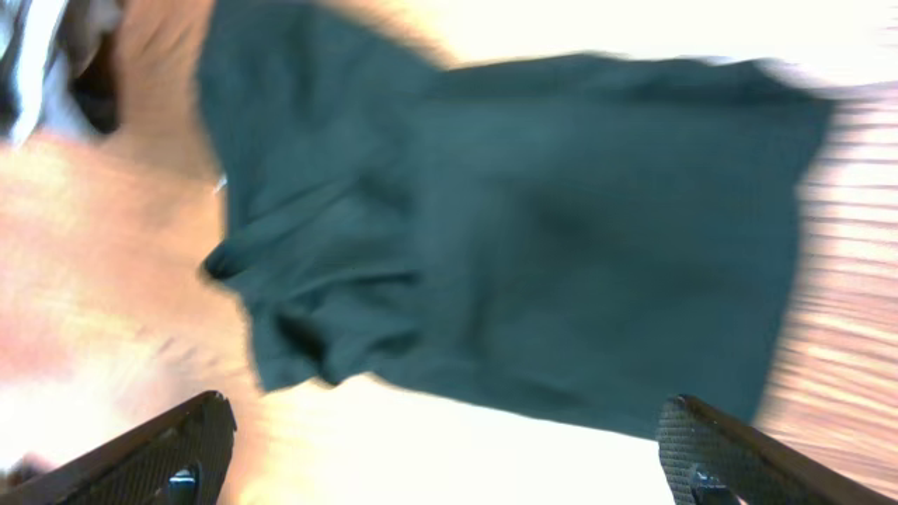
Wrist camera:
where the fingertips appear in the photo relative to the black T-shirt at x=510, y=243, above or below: below
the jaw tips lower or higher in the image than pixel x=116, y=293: lower
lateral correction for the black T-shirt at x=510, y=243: right
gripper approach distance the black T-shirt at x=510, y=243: 7.7 inches
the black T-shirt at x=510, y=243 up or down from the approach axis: down
